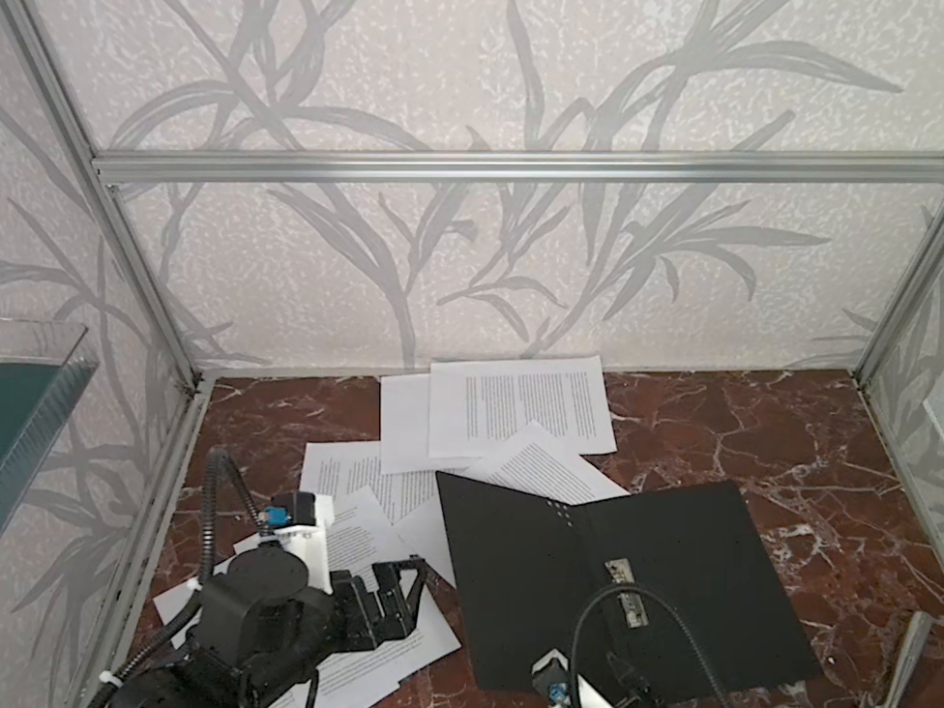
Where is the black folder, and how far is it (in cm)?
(676, 581), 99.6 cm
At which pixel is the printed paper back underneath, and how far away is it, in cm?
(405, 402), 118.9 cm
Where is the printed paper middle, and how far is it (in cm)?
(331, 471), 110.5 cm
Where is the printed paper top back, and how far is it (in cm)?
(477, 406), 119.1 cm
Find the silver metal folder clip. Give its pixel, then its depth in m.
(618, 568), 0.995 m
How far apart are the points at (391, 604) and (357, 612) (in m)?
0.03
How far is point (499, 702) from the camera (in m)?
0.87
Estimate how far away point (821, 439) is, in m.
1.16
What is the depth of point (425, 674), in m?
0.90
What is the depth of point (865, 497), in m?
1.08
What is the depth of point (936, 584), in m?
0.99
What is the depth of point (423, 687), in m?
0.89
